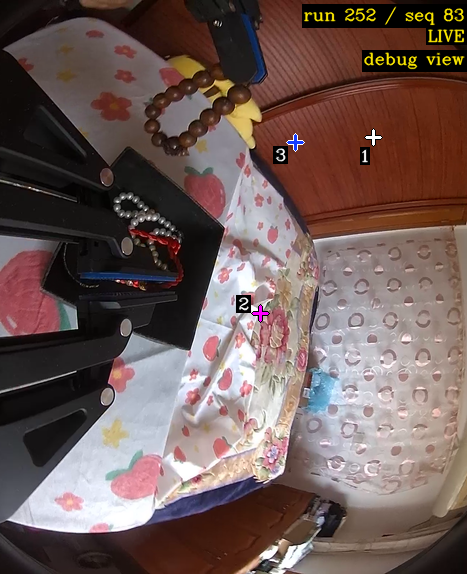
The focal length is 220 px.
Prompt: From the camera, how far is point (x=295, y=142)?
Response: 30.5 inches

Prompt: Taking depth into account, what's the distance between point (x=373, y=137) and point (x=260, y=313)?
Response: 35.6 inches

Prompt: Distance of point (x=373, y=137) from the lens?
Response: 23.6 inches

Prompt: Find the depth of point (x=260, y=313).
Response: 33.8 inches

